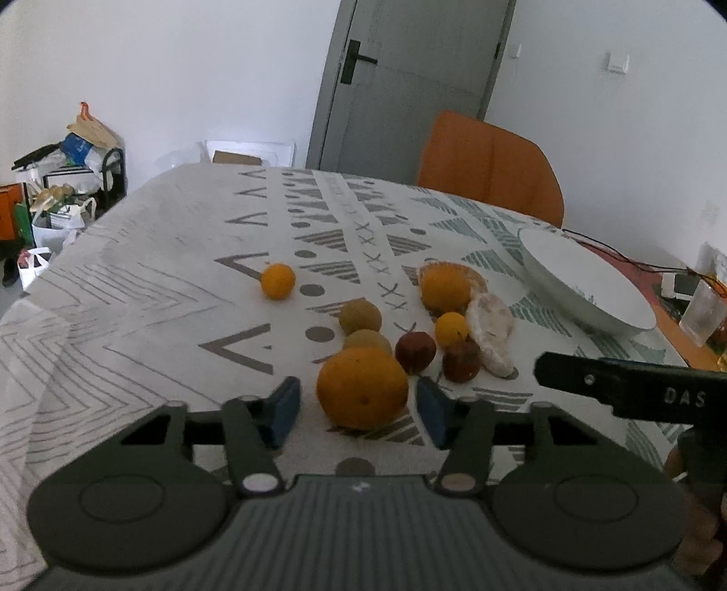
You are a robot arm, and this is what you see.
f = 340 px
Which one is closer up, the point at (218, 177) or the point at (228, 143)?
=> the point at (218, 177)
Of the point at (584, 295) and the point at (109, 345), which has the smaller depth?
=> the point at (109, 345)
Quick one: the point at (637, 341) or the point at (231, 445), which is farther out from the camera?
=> the point at (637, 341)
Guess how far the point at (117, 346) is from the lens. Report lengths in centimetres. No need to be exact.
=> 16 cm
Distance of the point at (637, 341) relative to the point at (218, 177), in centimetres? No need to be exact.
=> 59 cm
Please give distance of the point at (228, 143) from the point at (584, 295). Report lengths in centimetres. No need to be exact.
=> 165 cm
